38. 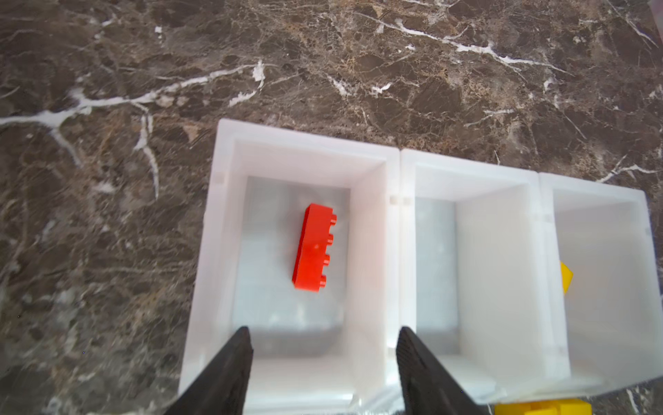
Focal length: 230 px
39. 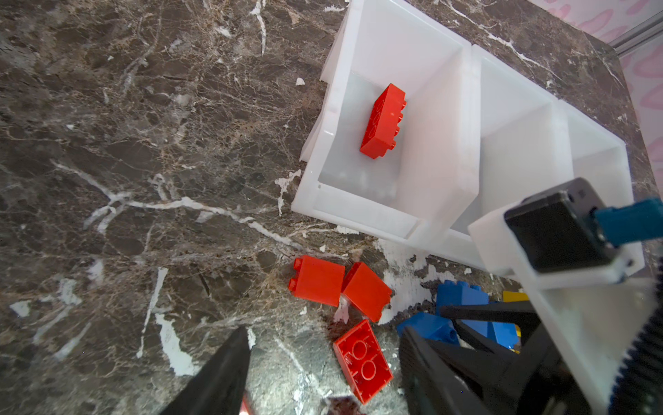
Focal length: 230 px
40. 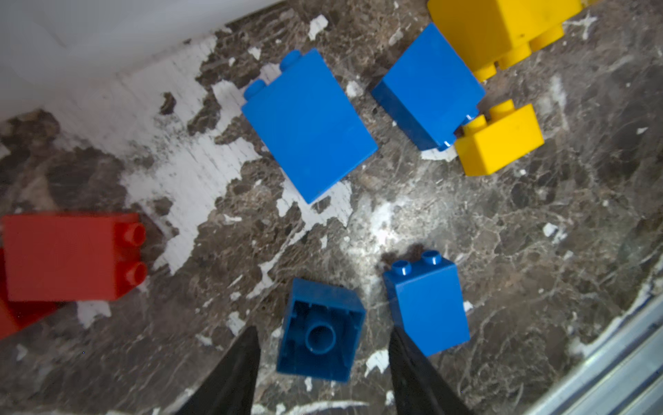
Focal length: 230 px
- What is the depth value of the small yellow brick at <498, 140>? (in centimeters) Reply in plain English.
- I'd estimate 10.7 cm.
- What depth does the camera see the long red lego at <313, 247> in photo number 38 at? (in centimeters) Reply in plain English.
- 18.5 cm or so.
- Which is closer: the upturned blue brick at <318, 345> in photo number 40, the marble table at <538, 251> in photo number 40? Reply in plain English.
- Closer: the upturned blue brick
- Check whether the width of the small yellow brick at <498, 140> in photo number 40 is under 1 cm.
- No
